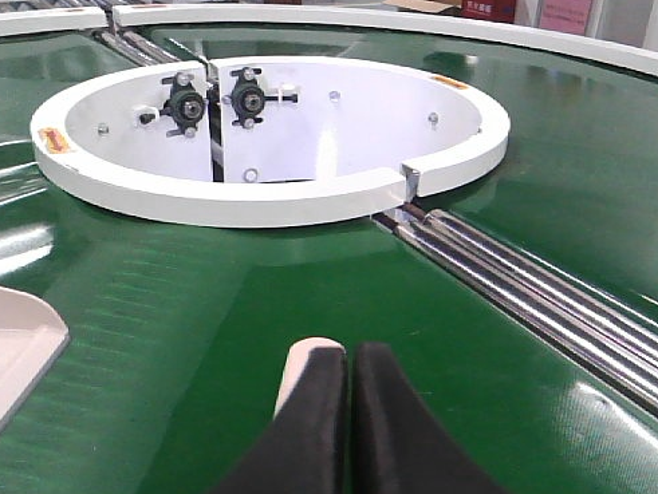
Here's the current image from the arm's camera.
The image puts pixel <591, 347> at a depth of 523 mm.
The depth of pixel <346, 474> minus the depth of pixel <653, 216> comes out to -629 mm.
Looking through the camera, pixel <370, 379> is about 102 mm away.
